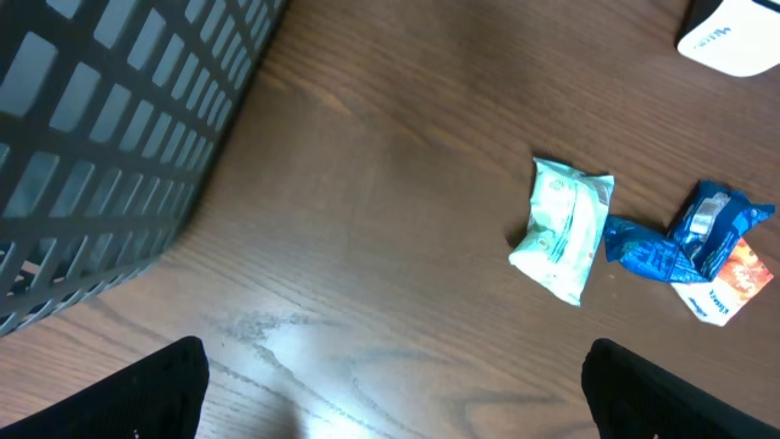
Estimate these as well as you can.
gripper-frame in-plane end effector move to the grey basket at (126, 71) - 11.9 cm left; 5.5 cm up
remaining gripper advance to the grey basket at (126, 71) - 11.6 cm
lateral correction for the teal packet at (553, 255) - right
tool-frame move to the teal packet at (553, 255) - 14.1 cm right; 10.7 cm down; 22.5 cm forward
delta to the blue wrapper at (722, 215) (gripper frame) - 30.0 cm right; 8.0 cm down; 25.2 cm forward
